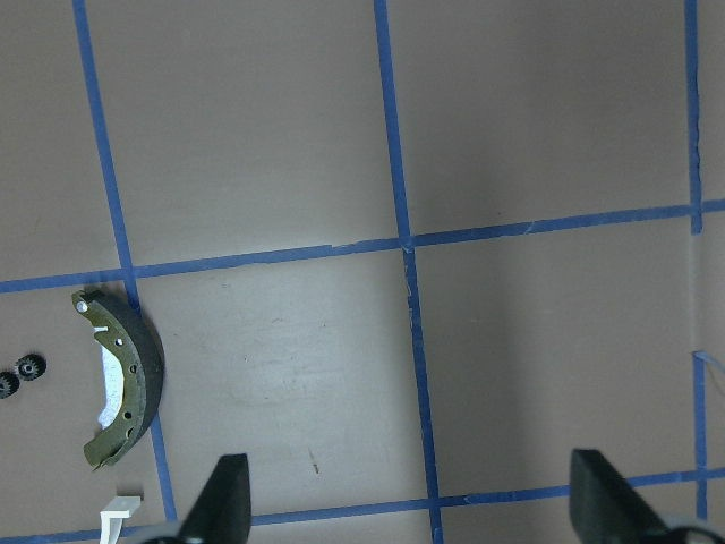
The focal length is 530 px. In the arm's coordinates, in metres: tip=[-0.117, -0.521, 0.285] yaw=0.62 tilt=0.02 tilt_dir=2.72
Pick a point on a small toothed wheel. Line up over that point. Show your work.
Small toothed wheel: at (31, 365)
Going straight down, the gripper lands at: (385, 307)
Gap right in the image: about -0.309 m
Gap up in the image: about -0.045 m
Image right, in the arm's axes = (cos(yaw), sin(yaw)) = (cos(0.62), sin(0.62)) = (0.814, 0.581)
Image up, in the arm's axes = (-sin(yaw), cos(yaw)) = (-0.581, 0.814)
Move = gap right * image right + gap up * image up = -0.309 * (0.814, 0.581) + (-0.045) * (-0.581, 0.814) = (-0.225, -0.216) m
Target = tip + move = (-0.117, -0.521) + (-0.225, -0.216) = (-0.342, -0.737) m
Length of the move = sqrt((-0.225)^2 + (-0.216)^2) = 0.312 m
Lined up already (within 0.02 m)? 0.312 >= 0.02, so no
